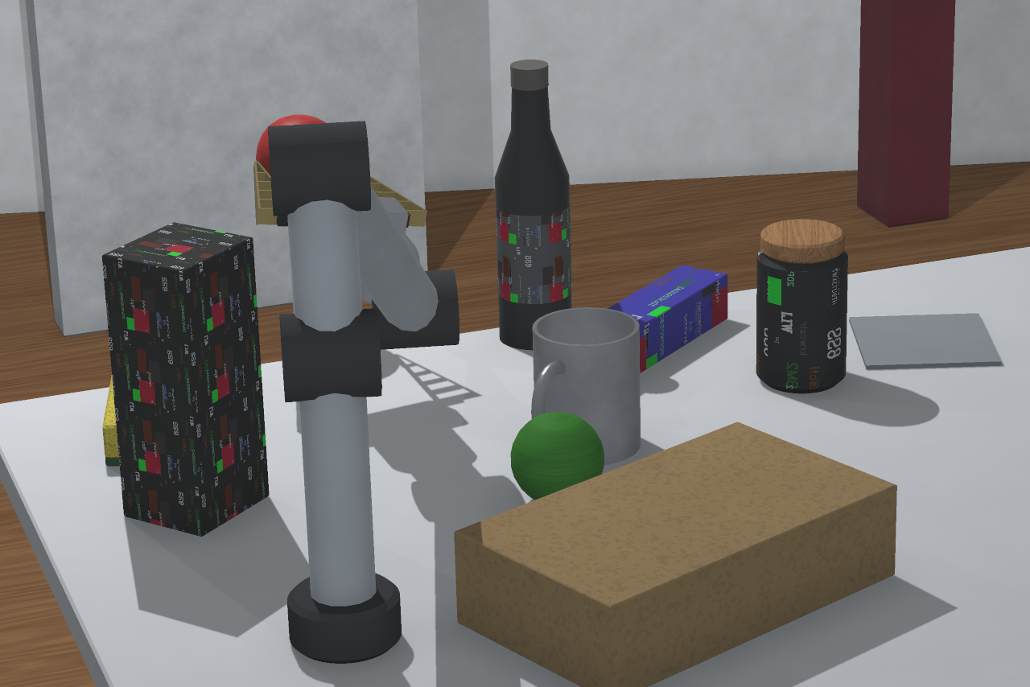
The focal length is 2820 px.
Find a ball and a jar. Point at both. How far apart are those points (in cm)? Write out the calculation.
Ball: at (555, 454), depth ≈ 197.0 cm
Jar: at (801, 306), depth ≈ 215.6 cm
Difference in the image plane ≈ 21.8 cm
Depth difference = 215.6 − 197.0 = 18.6 cm
Total distance = √(difference in the image plane² + depth difference²) = √(21.8² + 18.6²) = 28.7 cm
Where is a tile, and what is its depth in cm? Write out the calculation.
Pixel: (924, 341)
Opposite edges: (857, 343), (990, 339)
Apparent size = √((990 − 857)² + (343 − 339)²) = 133 px
Physical size ≈ 10.8 cm
Distance from the camera = focal length × physical size ÷ apparent size = 2820 × 10.8 ÷ 133 = 229.0 cm
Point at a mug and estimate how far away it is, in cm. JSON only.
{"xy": [591, 373], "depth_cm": 204.4}
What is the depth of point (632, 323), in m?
2.082
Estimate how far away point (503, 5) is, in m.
4.712
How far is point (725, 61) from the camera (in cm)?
477.9
